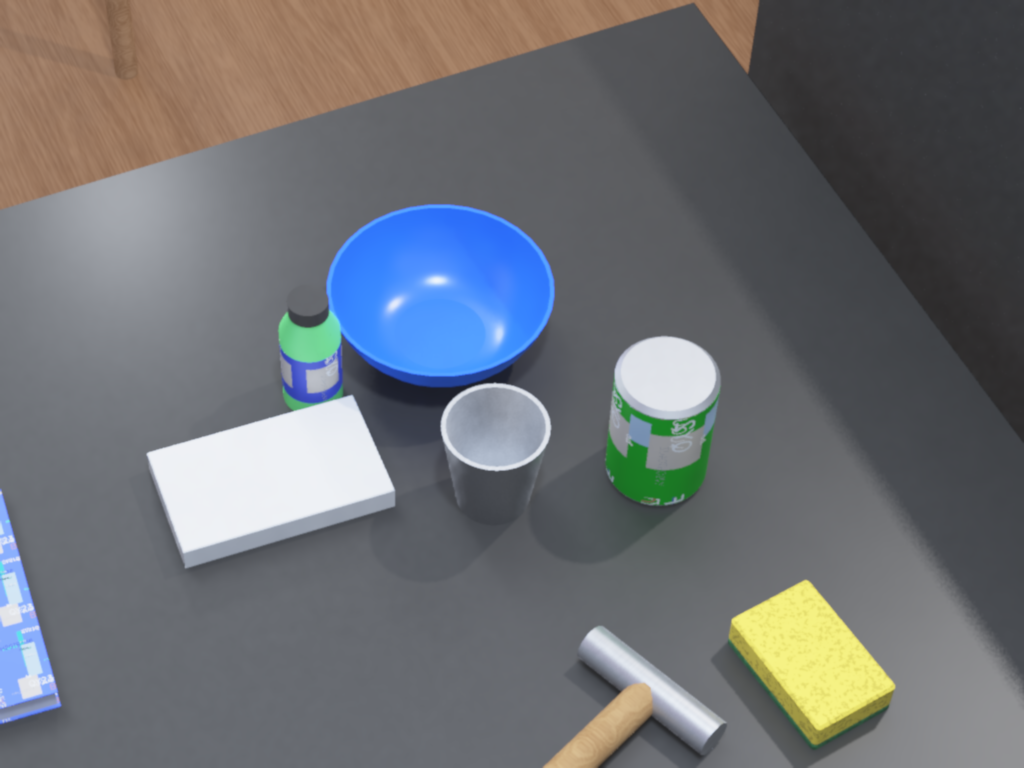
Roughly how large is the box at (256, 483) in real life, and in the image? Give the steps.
Physical size ≈ 15.7 cm
Opposite edges: (165, 511), (375, 448)
Size in pixels = √((375 - 165)² + (511 - 448)²) = 219 px
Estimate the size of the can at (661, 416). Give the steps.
Physical size ≈ 12.6 cm
Opposite edges: (647, 504), (674, 337)
Size in pixels = √((674 - 647)² + (504 - 337)²) = 169 px
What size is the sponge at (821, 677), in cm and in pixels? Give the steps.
Physical size ≈ 10.4 cm
Opposite edges: (763, 603), (858, 724)
Size in pixels = √((858 - 763)² + (724 - 603)²) = 154 px
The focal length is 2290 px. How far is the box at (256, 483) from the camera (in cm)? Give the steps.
Depth = focal length · physical size / size in pixels = 2290 · 15.7 / 219 = 164.2 cm
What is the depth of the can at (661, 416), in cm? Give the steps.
Depth = focal length · physical size / size in pixels = 2290 · 12.6 / 169 = 170.7 cm
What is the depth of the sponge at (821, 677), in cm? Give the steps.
Depth = focal length · physical size / size in pixels = 2290 · 10.4 / 154 = 154.6 cm
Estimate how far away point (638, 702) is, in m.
1.526
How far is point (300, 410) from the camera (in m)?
1.676
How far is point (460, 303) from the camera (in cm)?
176.7
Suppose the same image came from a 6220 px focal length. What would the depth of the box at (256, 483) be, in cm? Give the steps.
Depth = focal length · physical size / size in pixels = 6220 · 15.7 / 219 = 445.9 cm
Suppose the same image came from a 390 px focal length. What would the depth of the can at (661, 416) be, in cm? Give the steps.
Depth = focal length · physical size / size in pixels = 390 · 12.6 / 169 = 29.1 cm
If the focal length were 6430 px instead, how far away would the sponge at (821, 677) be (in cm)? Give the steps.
Depth = focal length · physical size / size in pixels = 6430 · 10.4 / 154 = 434.2 cm
